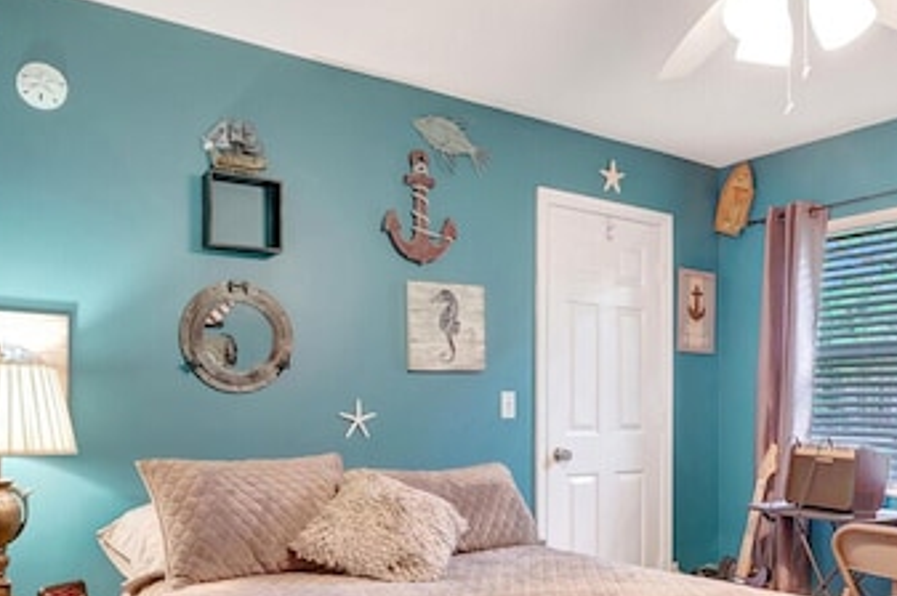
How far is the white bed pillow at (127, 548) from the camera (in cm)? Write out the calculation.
Opposite edges: (132, 508), (159, 577)
Real size ≈ 22.8 cm
Apparent size = √((159 - 132)² + (577 - 508)²) = 74 px
Focal length ≈ 810 px
Distance from the camera = focal length × real size / apparent size = 810 × 22.8 / 74 = 249.6 cm
